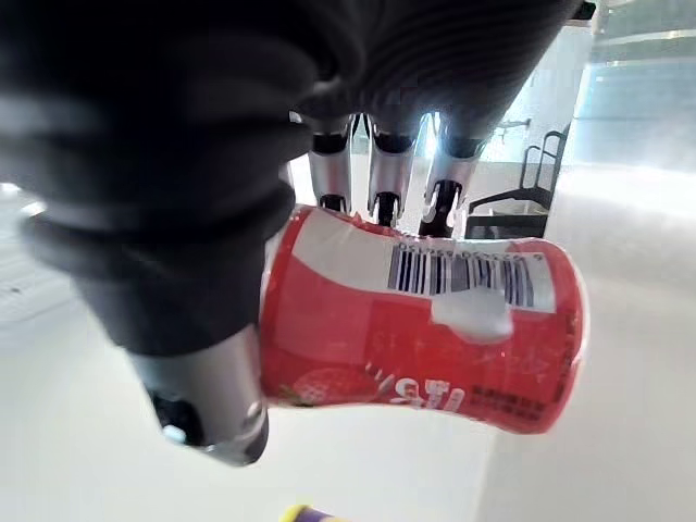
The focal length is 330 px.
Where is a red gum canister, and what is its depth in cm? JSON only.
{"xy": [383, 315], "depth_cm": 8.9}
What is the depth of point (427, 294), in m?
0.09
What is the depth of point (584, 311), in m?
0.09
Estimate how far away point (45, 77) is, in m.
0.04
